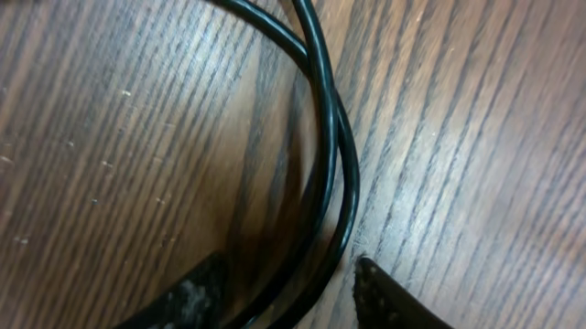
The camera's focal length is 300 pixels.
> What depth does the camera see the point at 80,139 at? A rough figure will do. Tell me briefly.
From the viewpoint of this photo, the point at 80,139 is 0.09 m away.
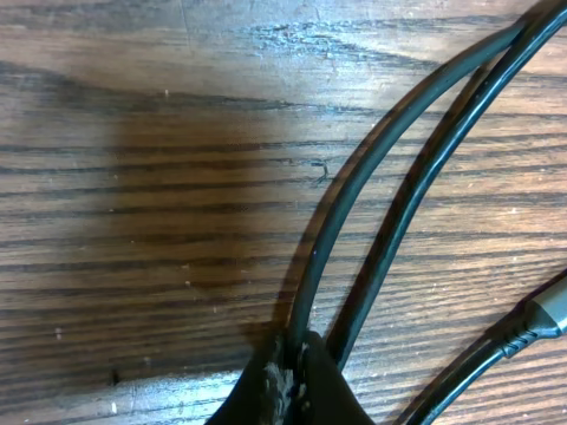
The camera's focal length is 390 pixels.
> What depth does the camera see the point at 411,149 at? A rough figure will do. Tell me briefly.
From the viewpoint of this photo, the point at 411,149 is 0.09 m away.
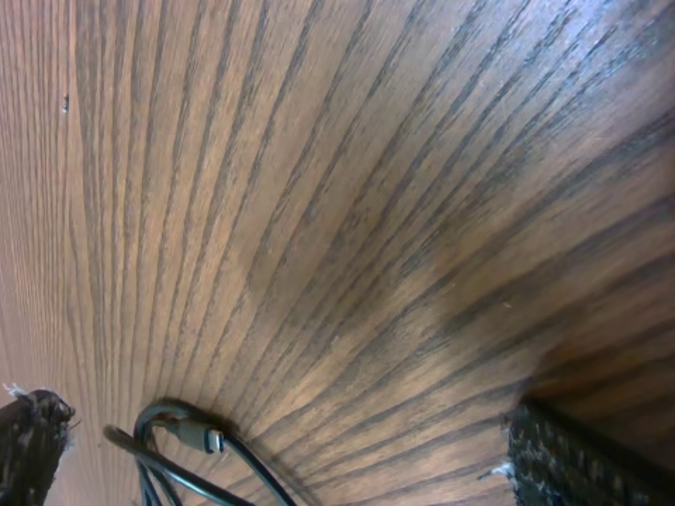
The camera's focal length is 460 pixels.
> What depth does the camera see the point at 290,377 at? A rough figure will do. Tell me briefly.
From the viewpoint of this photo, the point at 290,377 is 0.14 m away.
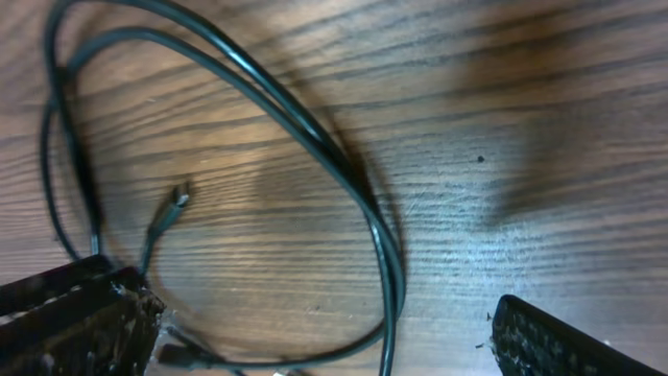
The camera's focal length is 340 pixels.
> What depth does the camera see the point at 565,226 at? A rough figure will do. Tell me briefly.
From the viewpoint of this photo, the point at 565,226 is 0.10 m away.
